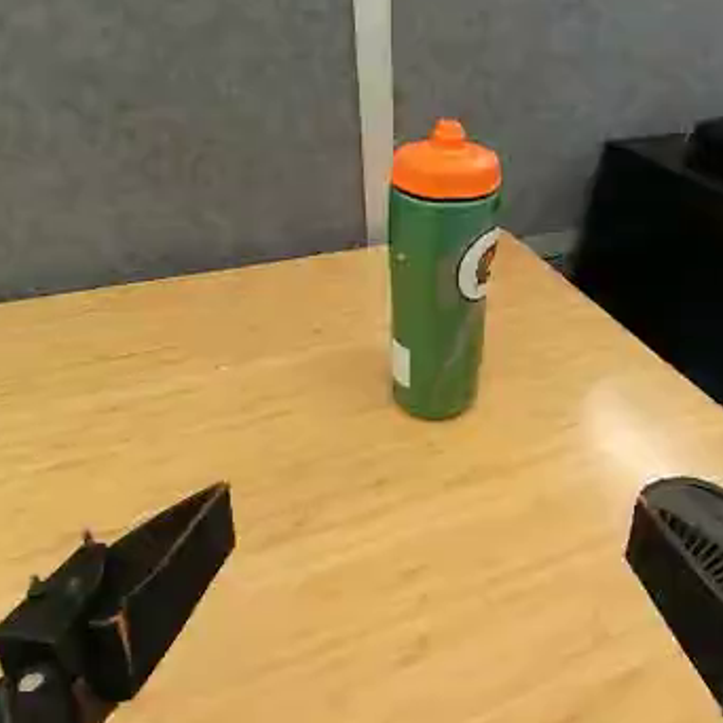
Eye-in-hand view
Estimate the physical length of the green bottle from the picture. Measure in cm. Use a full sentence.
The longest measurement of the green bottle is around 21.8 cm.
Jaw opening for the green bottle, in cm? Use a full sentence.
The real-world width of the green bottle is close to 6.8 cm.
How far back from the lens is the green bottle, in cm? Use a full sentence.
The scene depth at the green bottle is 34.4 cm.
